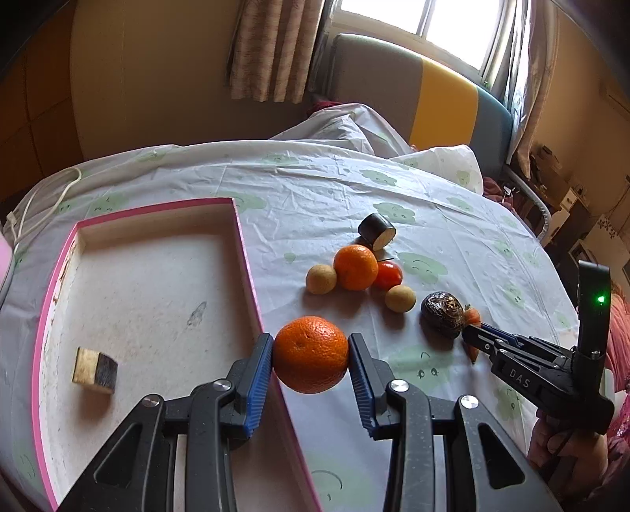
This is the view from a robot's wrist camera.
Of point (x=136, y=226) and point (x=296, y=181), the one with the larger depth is point (x=296, y=181).
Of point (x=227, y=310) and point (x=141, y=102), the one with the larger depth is point (x=141, y=102).
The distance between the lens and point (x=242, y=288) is 19.5cm.
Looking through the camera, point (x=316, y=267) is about 20.4cm away.
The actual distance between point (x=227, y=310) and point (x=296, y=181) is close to 21.2cm.
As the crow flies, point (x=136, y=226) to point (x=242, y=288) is 13.7cm.
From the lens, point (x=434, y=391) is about 16.7cm away.
